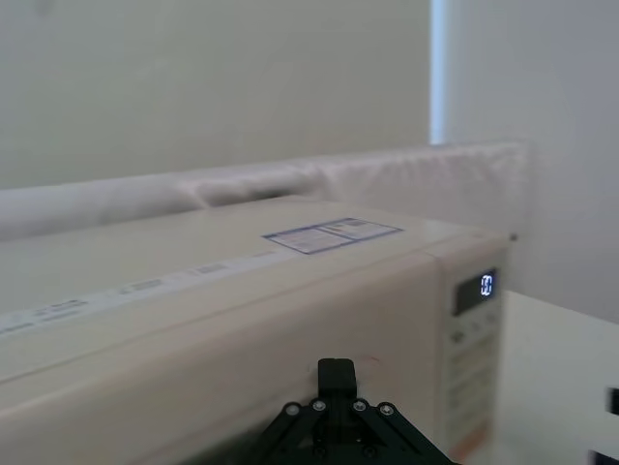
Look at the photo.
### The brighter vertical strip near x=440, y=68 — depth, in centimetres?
88.3 centimetres

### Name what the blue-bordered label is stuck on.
The top of the microwave

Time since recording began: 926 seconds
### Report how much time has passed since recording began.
926 seconds

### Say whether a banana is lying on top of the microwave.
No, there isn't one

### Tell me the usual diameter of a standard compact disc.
12 centimetres

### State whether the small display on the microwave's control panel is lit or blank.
Lit

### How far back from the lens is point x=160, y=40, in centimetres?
51.1 centimetres

